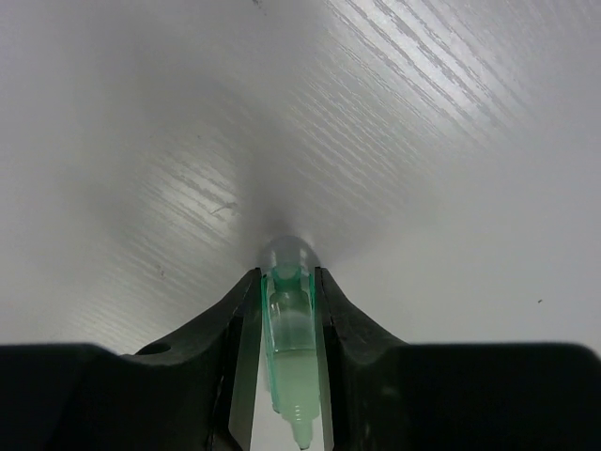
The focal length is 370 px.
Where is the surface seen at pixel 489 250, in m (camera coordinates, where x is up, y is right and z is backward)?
(-0.009, 0.077, -0.151)

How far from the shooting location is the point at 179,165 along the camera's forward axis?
0.131 meters

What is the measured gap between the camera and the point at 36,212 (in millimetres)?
139

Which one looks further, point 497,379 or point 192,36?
point 192,36

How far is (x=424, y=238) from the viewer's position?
14.8cm

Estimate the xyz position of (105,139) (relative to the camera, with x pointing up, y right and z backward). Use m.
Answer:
(0.030, -0.068, -0.127)

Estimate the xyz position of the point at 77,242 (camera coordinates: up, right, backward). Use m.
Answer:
(-0.006, -0.089, -0.146)

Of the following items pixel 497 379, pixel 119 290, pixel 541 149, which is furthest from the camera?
pixel 119 290

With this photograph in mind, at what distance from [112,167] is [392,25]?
0.105 m

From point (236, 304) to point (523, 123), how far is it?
113 millimetres

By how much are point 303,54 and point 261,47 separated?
0.043 ft

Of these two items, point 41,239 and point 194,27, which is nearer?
point 194,27

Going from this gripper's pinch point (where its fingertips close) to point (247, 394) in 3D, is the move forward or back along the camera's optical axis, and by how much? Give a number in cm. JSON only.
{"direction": "back", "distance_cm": 4.6}

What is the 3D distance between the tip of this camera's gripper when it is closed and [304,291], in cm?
0.9

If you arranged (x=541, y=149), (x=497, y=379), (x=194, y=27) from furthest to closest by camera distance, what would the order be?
(x=541, y=149), (x=194, y=27), (x=497, y=379)

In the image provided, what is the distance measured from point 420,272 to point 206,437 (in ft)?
0.369

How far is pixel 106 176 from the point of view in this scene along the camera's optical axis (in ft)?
0.436

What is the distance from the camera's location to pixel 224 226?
5.66 inches

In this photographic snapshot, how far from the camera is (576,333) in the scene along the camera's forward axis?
175 millimetres

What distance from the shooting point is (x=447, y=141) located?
129 millimetres

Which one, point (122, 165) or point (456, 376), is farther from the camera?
point (122, 165)

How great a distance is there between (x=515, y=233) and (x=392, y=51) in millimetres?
87

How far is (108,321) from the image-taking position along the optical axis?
166 mm

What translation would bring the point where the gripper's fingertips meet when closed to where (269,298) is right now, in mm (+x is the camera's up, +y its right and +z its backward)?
(-9, -8, 0)

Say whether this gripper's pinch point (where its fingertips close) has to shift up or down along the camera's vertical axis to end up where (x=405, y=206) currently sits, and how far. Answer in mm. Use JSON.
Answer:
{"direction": "up", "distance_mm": 28}

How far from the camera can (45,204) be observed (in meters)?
0.138

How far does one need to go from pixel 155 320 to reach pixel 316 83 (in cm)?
12.3
